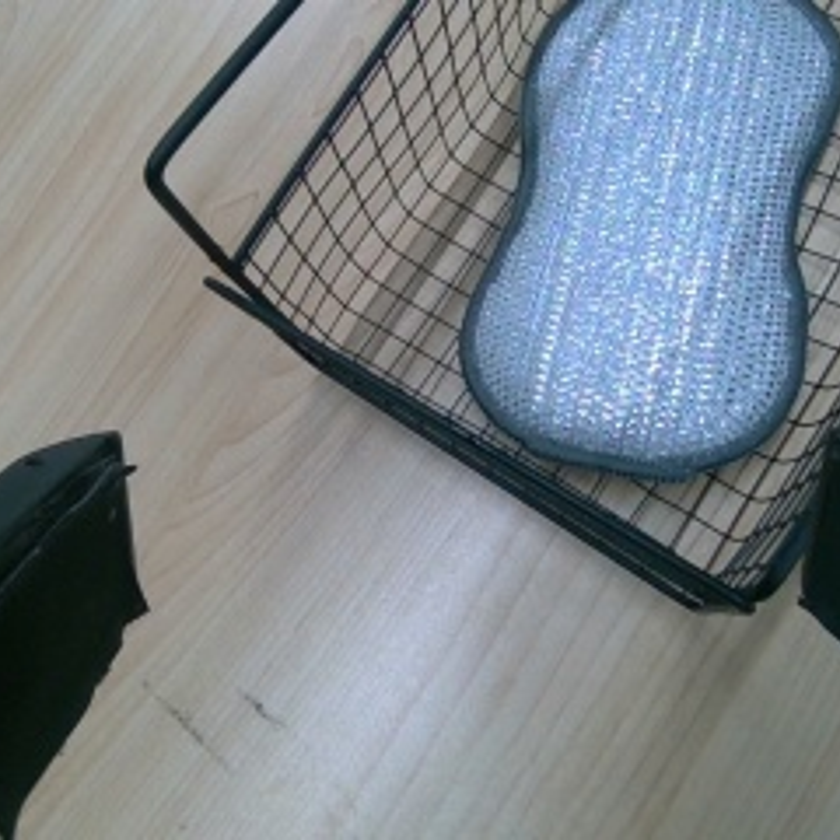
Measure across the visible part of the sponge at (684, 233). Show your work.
Actual size ~ 8.2 cm
Opposite edges: (517, 209), (794, 250)
Apparent size = sqrt((794 - 517)**2 + (250 - 209)**2) = 280 px
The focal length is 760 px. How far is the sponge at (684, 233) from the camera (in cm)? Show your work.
Depth = focal length * actual size / apparent size = 760 * 8.2 / 280 = 22.3 cm
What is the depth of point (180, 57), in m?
0.315
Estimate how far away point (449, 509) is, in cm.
24.2
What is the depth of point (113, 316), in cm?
29.3
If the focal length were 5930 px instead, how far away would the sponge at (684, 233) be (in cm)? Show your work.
Depth = focal length * actual size / apparent size = 5930 * 8.2 / 280 = 173.7 cm
